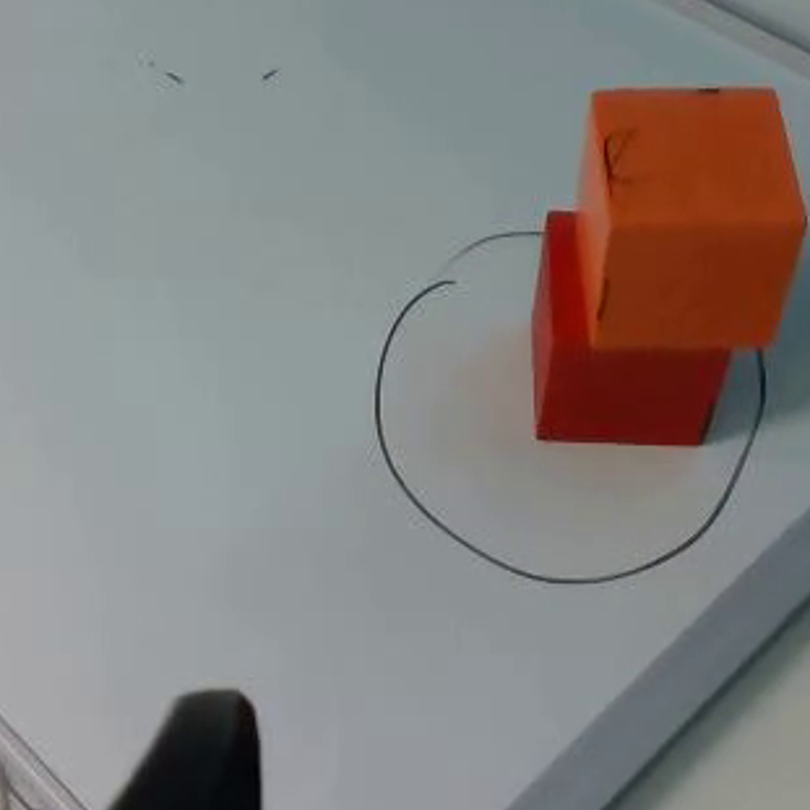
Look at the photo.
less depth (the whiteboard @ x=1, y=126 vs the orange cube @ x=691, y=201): The orange cube.
